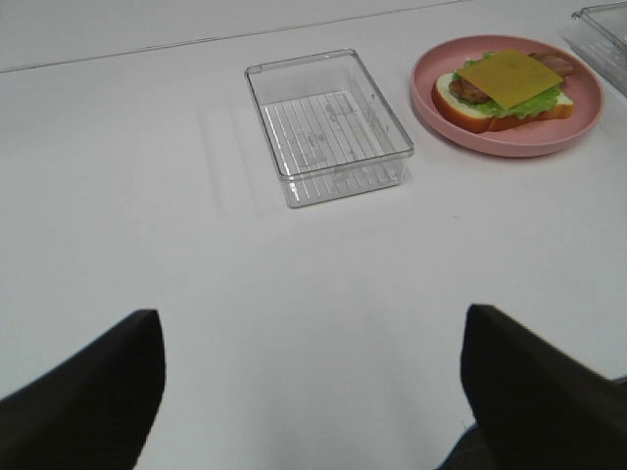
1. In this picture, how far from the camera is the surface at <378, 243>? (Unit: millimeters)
446 mm.
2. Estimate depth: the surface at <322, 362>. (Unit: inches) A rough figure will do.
Approximately 15 in.
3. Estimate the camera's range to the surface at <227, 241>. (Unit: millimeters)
450 mm.
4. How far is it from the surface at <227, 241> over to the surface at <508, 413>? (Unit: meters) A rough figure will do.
It comes to 0.37 m.
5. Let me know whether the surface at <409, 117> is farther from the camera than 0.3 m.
Yes.
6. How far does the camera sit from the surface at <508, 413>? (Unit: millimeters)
About 98 mm.
